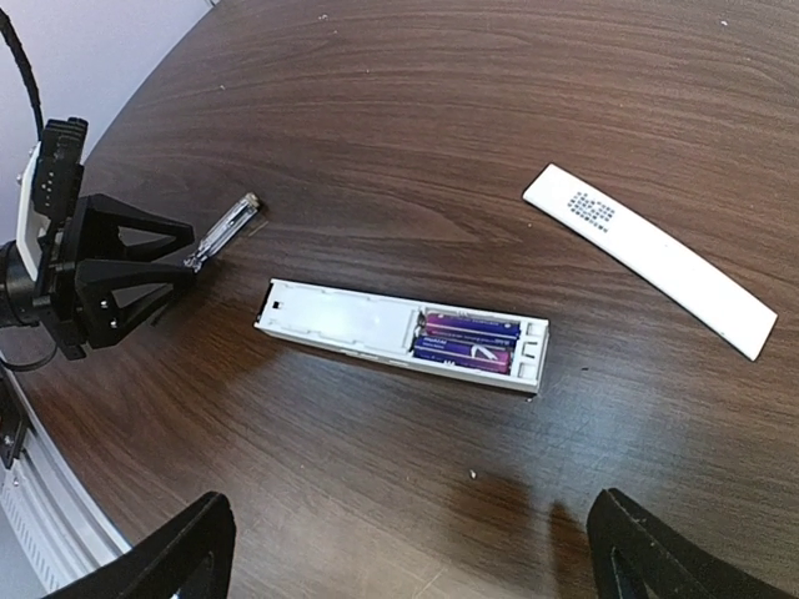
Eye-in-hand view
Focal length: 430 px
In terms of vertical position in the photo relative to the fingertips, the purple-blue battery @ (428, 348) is further up.
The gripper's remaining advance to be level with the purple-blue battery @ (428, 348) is 10 cm.
